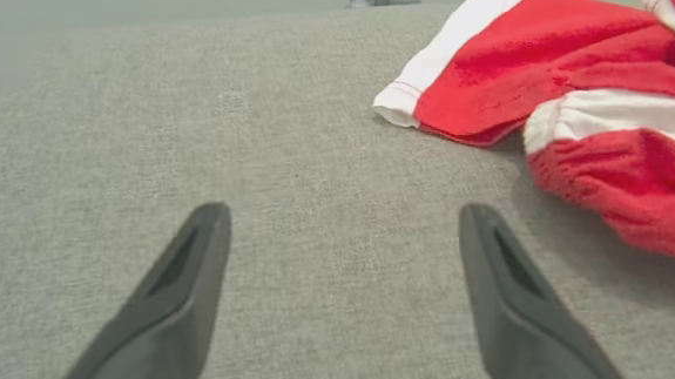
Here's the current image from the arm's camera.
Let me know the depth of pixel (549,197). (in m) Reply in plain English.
Pixel (549,197) sits about 0.224 meters away.
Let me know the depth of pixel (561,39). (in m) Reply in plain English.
Pixel (561,39) sits about 0.255 meters away.
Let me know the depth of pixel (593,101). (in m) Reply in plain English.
Pixel (593,101) sits about 0.191 meters away.
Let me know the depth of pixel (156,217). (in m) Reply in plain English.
Pixel (156,217) sits about 0.215 meters away.
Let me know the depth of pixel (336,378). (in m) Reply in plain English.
Pixel (336,378) sits about 0.168 meters away.
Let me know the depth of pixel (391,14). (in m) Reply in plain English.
Pixel (391,14) sits about 0.375 meters away.
